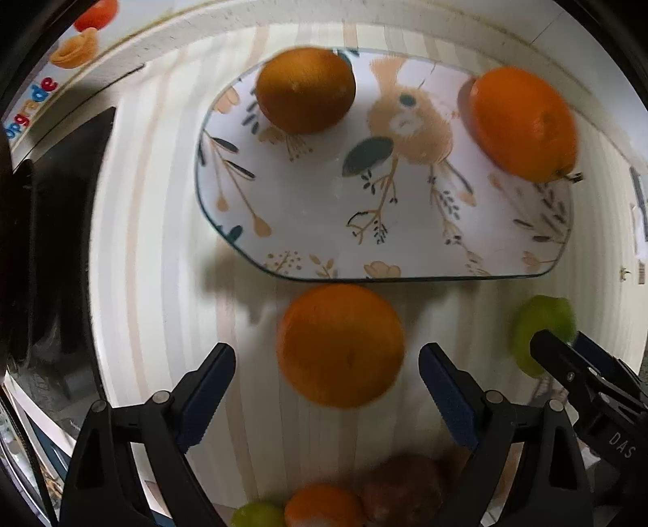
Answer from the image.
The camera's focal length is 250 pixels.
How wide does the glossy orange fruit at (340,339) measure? Roughly 60 millimeters.
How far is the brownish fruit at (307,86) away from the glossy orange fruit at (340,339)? Roughly 117 millimeters.
